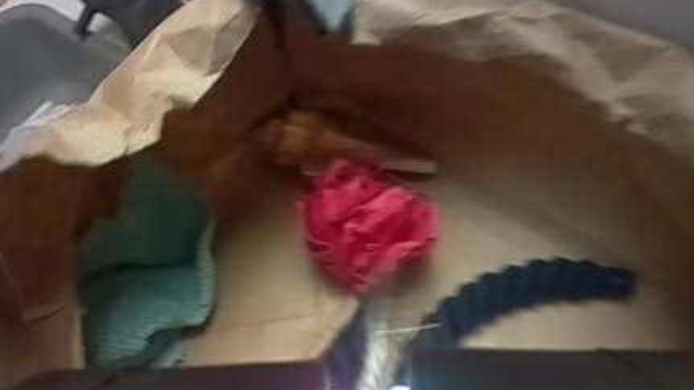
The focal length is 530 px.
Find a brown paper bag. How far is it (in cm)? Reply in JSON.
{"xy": [583, 137], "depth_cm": 20.8}
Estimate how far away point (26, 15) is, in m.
0.360
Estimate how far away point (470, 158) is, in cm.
24.3
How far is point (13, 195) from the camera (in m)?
0.142
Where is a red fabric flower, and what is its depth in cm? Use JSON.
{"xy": [367, 226], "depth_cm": 20.2}
